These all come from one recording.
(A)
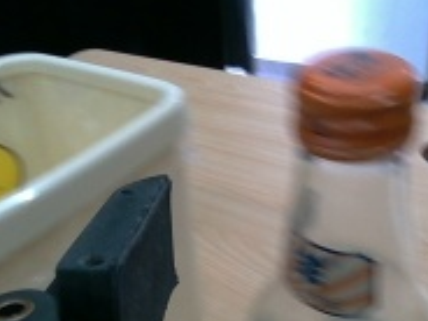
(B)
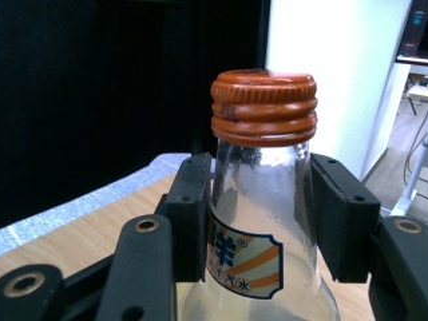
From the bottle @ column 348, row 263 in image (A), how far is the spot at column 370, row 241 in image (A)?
In the real scene, the bottle @ column 348, row 263 in image (A) and the spot at column 370, row 241 in image (A) are separated by 8 millimetres, point to point.
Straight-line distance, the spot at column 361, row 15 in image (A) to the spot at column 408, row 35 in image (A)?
A string stretched from the spot at column 361, row 15 in image (A) to the spot at column 408, row 35 in image (A) would measure 183 millimetres.
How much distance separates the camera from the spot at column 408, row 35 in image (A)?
From where the picture was taken, the spot at column 408, row 35 in image (A) is about 1734 millimetres away.
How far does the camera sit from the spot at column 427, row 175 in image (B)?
Relative to the camera, the spot at column 427, row 175 in image (B) sits at a depth of 1905 millimetres.
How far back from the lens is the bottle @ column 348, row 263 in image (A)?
The camera sees the bottle @ column 348, row 263 in image (A) at a depth of 119 millimetres.
